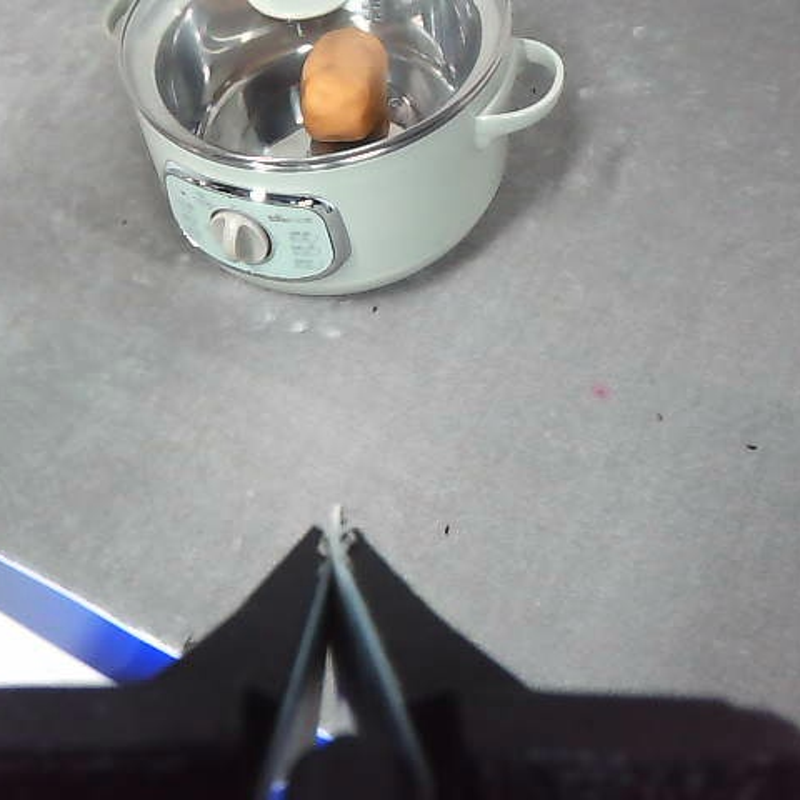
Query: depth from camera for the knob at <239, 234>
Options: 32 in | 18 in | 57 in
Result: 18 in
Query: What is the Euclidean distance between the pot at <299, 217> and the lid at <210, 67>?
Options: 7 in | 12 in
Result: 7 in
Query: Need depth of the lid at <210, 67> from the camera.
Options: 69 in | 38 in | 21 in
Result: 21 in
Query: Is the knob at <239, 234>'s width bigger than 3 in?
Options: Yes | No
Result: No
